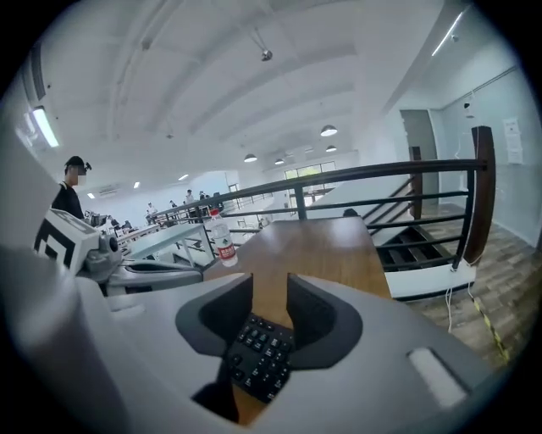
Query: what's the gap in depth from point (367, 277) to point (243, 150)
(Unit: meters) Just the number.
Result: 5.49
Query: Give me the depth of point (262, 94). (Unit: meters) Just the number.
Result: 2.76
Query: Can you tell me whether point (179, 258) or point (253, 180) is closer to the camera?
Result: point (179, 258)
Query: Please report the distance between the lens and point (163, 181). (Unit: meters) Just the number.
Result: 3.77
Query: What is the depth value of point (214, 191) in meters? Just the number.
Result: 5.51
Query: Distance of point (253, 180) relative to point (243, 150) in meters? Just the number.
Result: 1.59
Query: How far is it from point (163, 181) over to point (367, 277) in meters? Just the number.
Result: 5.60
